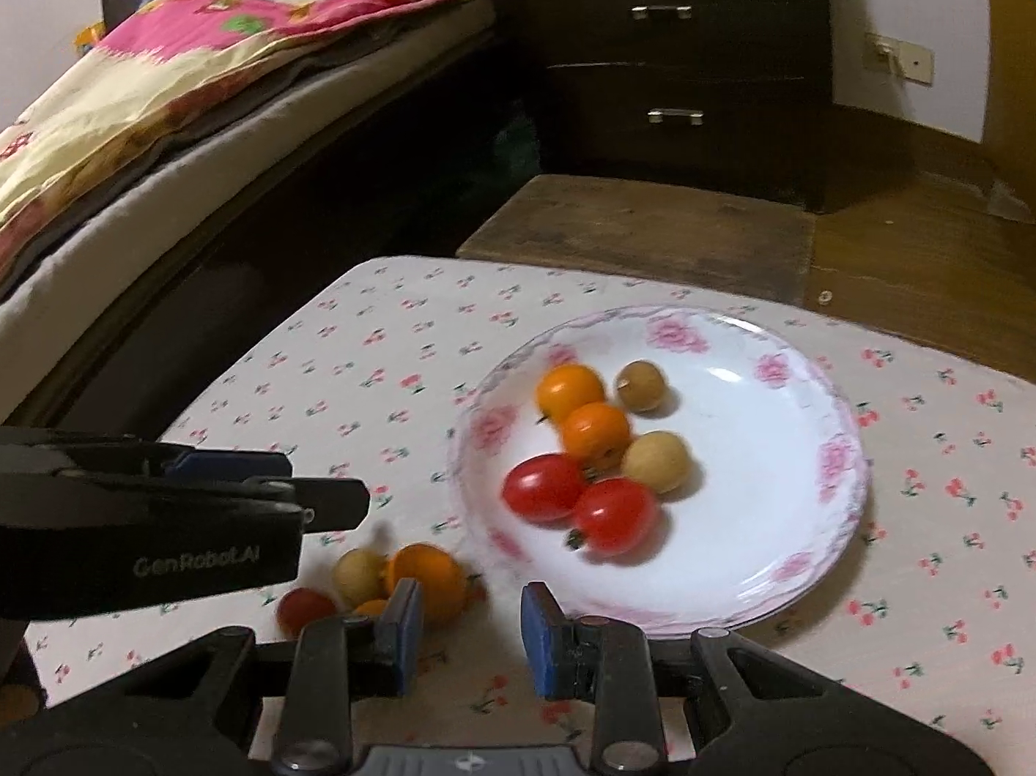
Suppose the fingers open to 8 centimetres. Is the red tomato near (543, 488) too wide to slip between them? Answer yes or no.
No
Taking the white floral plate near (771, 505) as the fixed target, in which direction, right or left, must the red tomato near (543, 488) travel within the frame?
Right
